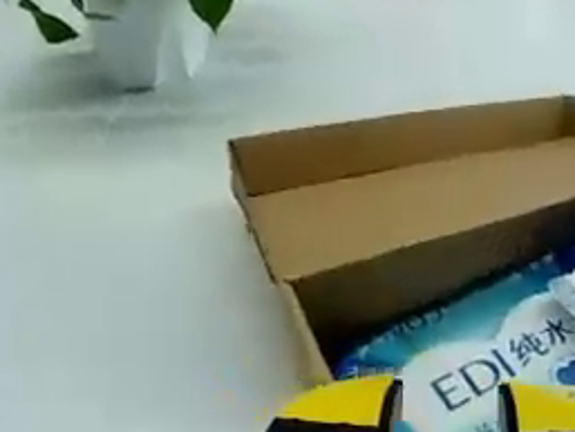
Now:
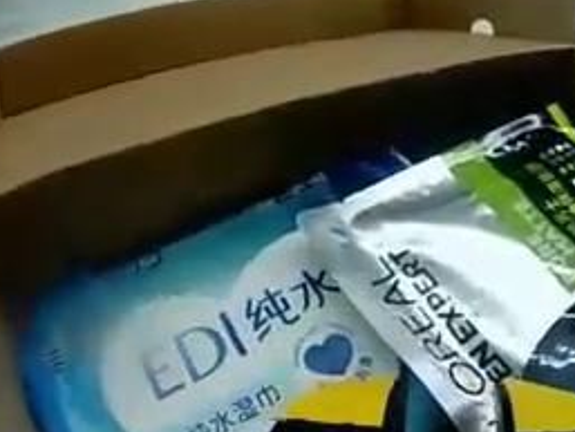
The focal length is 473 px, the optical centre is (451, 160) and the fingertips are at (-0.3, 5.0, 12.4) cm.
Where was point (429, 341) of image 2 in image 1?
out of view
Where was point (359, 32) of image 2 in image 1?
[537, 141]
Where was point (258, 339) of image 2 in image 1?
[522, 365]
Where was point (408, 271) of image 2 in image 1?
out of view
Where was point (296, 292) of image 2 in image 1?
[544, 334]
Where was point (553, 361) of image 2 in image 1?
out of view
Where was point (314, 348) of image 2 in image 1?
[562, 369]
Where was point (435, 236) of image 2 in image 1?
out of view
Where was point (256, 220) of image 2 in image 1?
[511, 286]
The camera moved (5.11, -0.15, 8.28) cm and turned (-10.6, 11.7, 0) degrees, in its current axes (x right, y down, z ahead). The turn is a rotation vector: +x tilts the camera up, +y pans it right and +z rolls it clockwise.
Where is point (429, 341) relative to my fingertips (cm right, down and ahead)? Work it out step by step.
Same point in image 1: out of view, so can't triangulate
Depth: about 13.3 cm
Right of the camera: about -0.6 cm
Down from the camera: about 5.4 cm
From the fingertips = (right, down, depth) - fingertips = (-0.6, 5.4, 13.3) - (-0.3, 5.0, 12.4) = (-0.3, 0.4, 0.9) cm
If I closed now, would that point be between the fingertips? maybe
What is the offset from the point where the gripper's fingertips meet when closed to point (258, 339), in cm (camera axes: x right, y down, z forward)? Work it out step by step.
Same point in image 1: (522, 365)
Lens distortion: too large to triangulate
Depth: about 13.3 cm
Right of the camera: about -6.1 cm
Down from the camera: about 5.6 cm
From the fingertips = (right, down, depth) - fingertips = (-6.1, 5.6, 13.3) - (-0.3, 5.0, 12.4) = (-5.8, 0.6, 0.9) cm
If I closed now, would that point be between the fingertips? no
